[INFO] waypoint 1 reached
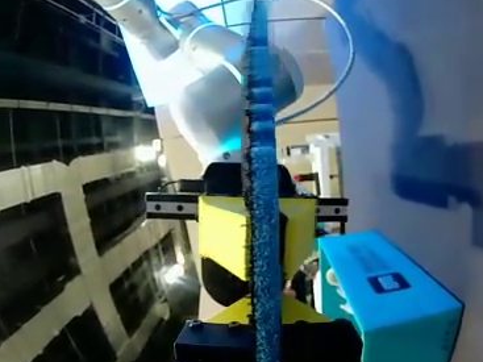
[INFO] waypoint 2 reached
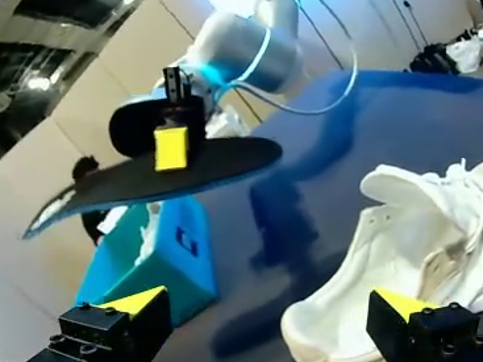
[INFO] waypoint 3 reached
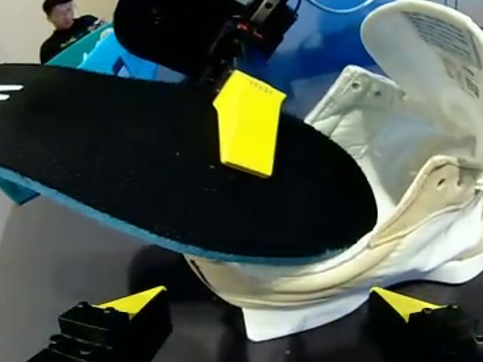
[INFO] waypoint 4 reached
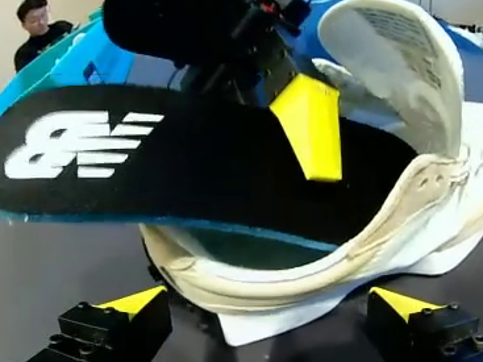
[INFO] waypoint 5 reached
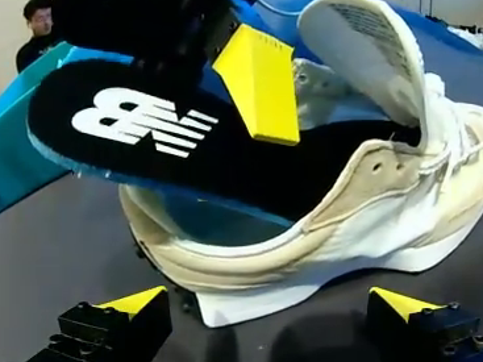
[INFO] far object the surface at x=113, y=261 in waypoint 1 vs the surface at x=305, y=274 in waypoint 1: The surface at x=113, y=261 in waypoint 1.
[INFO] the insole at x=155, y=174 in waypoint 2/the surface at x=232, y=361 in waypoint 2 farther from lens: The surface at x=232, y=361 in waypoint 2.
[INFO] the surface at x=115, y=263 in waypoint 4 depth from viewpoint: 0.8 ft.
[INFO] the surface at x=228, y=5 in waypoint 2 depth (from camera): 5.2 ft.
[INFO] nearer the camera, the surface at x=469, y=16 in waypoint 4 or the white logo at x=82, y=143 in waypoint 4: The white logo at x=82, y=143 in waypoint 4.
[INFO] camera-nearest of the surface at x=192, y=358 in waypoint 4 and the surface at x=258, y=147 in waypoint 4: The surface at x=258, y=147 in waypoint 4.
